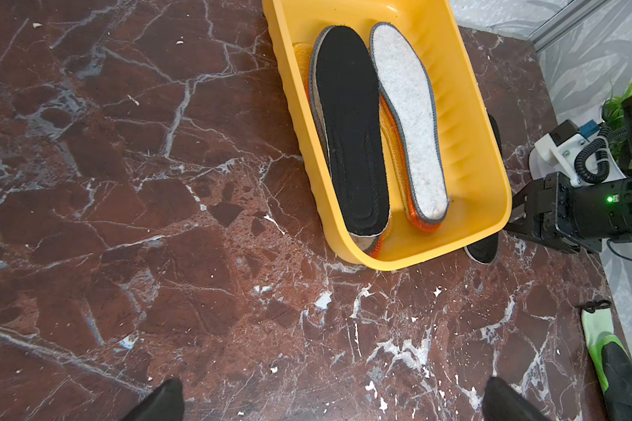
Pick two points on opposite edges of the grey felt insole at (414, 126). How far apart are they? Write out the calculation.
Actual span ≈ 26.2 cm
Edges: (389, 23), (438, 223)
Apparent span = sqrt((438 - 389)^2 + (223 - 23)^2) = 206 px
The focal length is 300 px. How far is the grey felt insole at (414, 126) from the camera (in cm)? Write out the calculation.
Depth = focal length * actual span / apparent span = 300 * 26.2 / 206 = 38.2 cm
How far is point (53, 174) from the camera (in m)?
0.240
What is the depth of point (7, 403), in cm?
20.6
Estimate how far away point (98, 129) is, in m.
0.260
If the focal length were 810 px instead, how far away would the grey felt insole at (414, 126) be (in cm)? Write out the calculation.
Depth = focal length * actual span / apparent span = 810 * 26.2 / 206 = 103.0 cm
